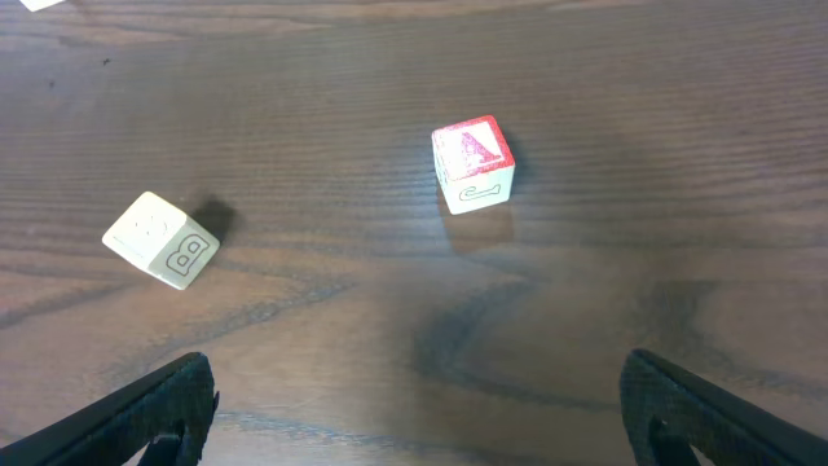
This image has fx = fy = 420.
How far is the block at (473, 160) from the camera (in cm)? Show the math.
Physical size ~ 4.1 cm
Opposite edges: (462, 121), (486, 206)
Size in the image = sqrt((486 - 462)**2 + (206 - 121)**2) = 88 px
Distance = focal length * physical size / size in the image = 420 * 4.1 / 88 = 19.6 cm
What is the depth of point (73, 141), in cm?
25.5
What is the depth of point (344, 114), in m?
0.241
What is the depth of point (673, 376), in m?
0.078
